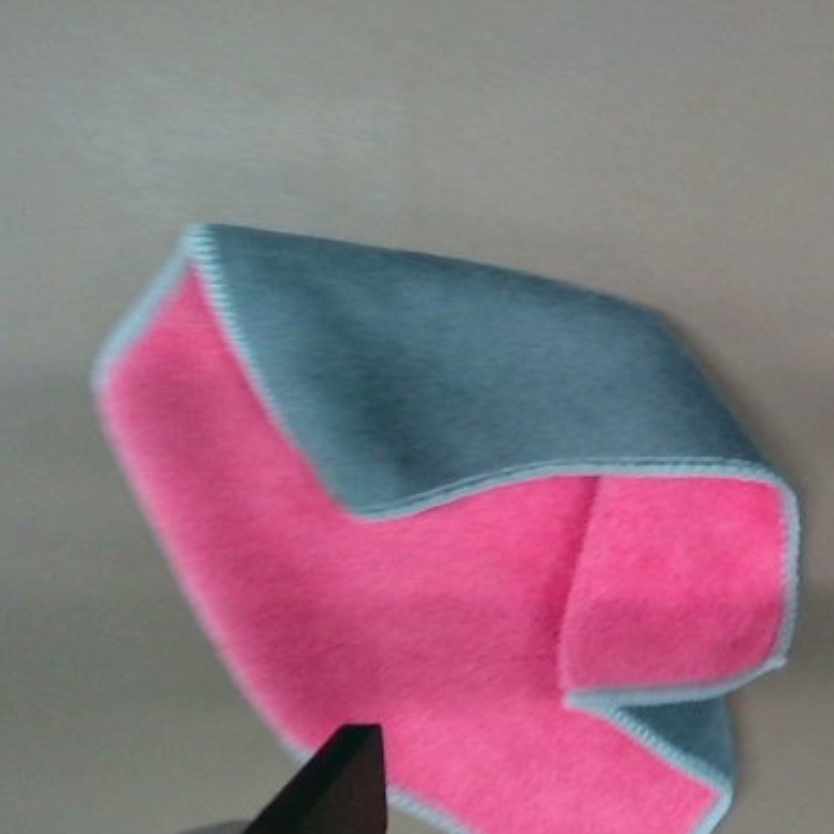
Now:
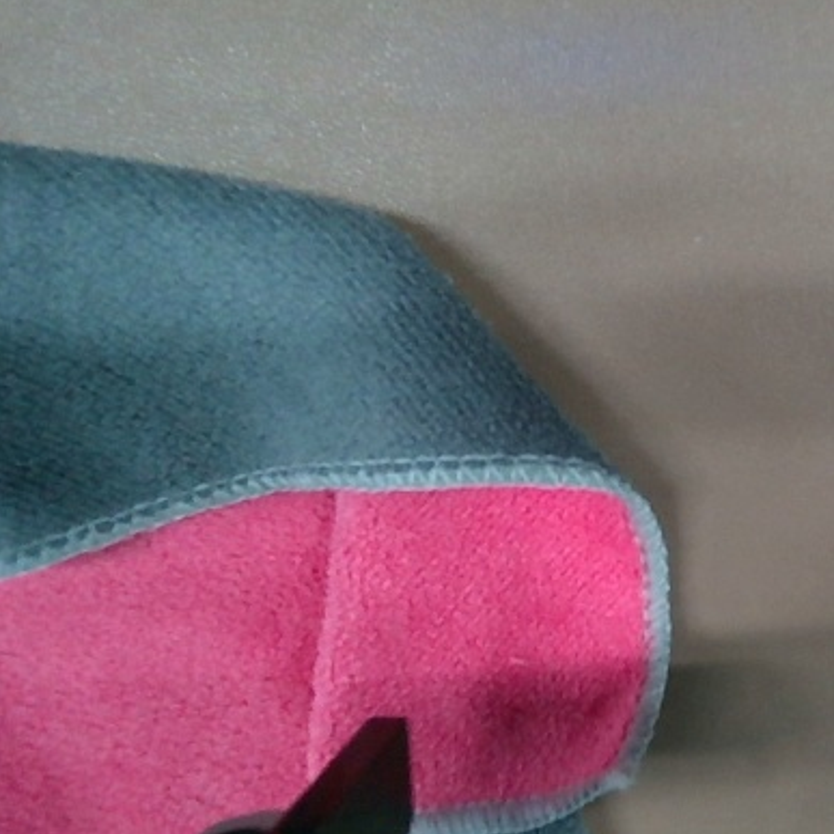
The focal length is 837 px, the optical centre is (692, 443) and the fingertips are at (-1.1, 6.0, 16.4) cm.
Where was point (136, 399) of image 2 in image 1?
[477, 412]
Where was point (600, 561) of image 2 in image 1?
[756, 532]
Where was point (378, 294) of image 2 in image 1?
[651, 358]
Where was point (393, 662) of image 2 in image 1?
[625, 588]
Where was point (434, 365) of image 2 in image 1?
[682, 403]
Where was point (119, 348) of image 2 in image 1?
[473, 379]
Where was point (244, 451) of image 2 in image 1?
[539, 448]
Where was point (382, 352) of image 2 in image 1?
[651, 393]
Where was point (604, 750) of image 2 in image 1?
[753, 655]
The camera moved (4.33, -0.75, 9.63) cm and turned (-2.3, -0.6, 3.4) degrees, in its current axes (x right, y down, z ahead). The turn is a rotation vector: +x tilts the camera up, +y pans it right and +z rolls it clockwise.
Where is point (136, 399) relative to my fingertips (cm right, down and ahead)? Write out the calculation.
Same point in image 1: (477, 412)
Lens distortion: small
With the camera's turn undone = (477, 412) rotated by (2.3, 0.6, -3.4) degrees = (483, 391)
Parallax in x = 483 − 136 = 347 px
Pixels from centre = 483 − 692 = -209 px
Depth = (focal length × move right − pixels from centre × move ahead) ÷ parallax = (837 × 4.33 − (-209) × 9.63) ÷ 347 = (3624.21 − (-2012.67)) ÷ 347 = 5636.88 ÷ 347 = 16.2 cm
Right of the camera = (x − centre x) × depth ÷ focal length = (136 − 692) × 16.2 ÷ 837 = -10.8 cm
Down from the camera = (y − centre y) × depth ÷ focal length = (399 − 443) × 16.2 ÷ 837 = -0.9 cm
Offset = (right, down, depth) − fingertips = (-10.8, -0.9, 16.2) − (-1.1, 6.0, 16.4) = (-9.7, -6.9, -0.2) cm
Between the fingers? no
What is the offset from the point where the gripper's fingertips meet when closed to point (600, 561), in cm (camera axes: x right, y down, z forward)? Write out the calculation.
Same point in image 1: (756, 532)
Lens distortion: small
With the camera's turn undone = (756, 532) rotated by (2.3, 0.6, -3.4) degrees = (769, 494)
Parallax in x = 769 − 600 = 169 px
Pixels from centre = 769 − 692 = 77 px
Depth = (focal length × move right − pixels from centre × move ahead) ÷ parallax = (837 × 4.33 − 77 × 9.63) ÷ 169 = (3624.21 − 741.51) ÷ 169 = 2882.7 ÷ 169 = 17.1 cm
Right of the camera = (x − centre x) × depth ÷ focal length = (600 − 692) × 17.1 ÷ 837 = -1.9 cm
Down from the camera = (y − centre y) × depth ÷ focal length = (561 − 443) × 17.1 ÷ 837 = 2.4 cm
Offset = (right, down, depth) − fingertips = (-1.9, 2.4, 17.1) − (-1.1, 6.0, 16.4) = (-0.8, -3.6, 0.7) cm
Between the fingers? no
